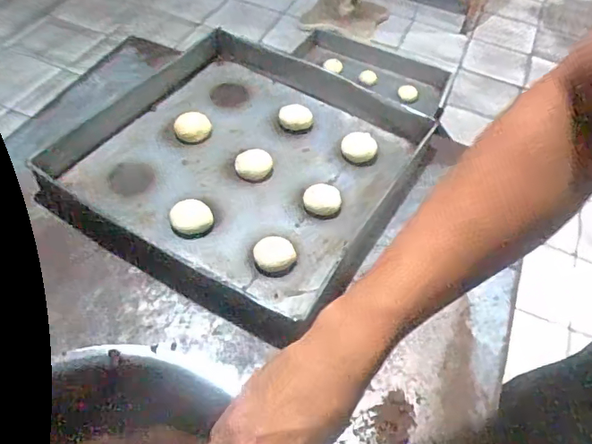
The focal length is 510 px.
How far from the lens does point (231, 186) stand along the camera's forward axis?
784 mm

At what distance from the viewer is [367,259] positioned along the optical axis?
28.34 inches

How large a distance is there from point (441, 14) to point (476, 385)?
2.15 m

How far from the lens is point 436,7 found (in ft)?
7.63

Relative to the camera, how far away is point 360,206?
776 mm

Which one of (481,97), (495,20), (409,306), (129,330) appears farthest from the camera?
(495,20)

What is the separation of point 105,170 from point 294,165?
0.29 metres

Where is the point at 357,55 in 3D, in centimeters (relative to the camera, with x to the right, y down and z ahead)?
(18.8, -51.1, 155.5)

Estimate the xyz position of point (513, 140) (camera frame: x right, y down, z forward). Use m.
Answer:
(0.151, -0.056, 0.353)

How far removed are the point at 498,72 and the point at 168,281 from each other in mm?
2237

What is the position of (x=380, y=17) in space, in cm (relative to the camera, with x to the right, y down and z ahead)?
(41.8, -101.1, 251.2)

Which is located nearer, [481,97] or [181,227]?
[181,227]

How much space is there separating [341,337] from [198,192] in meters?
0.47

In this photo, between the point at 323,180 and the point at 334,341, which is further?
the point at 323,180

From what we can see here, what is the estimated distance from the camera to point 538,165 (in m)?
0.34

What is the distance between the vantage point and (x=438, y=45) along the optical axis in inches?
99.62

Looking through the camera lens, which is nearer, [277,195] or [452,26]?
[277,195]

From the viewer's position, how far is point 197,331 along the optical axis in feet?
2.09

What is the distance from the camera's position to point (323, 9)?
2404mm

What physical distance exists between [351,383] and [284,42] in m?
2.37

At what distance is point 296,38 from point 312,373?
2.36 metres

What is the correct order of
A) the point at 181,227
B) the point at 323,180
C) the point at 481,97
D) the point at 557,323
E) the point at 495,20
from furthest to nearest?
the point at 495,20 → the point at 481,97 → the point at 557,323 → the point at 323,180 → the point at 181,227

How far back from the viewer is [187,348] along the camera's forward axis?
0.62 meters
